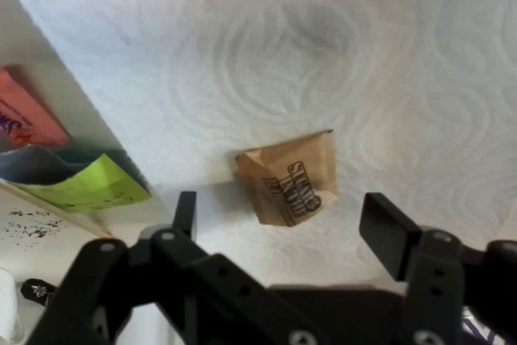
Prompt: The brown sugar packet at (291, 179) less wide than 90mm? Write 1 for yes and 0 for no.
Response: 1

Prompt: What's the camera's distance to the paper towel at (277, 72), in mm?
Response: It's 137mm away.

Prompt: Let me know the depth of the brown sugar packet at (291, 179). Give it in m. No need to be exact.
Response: It's about 0.16m away.

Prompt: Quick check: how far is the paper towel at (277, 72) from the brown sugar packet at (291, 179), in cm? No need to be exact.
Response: 5cm or so.

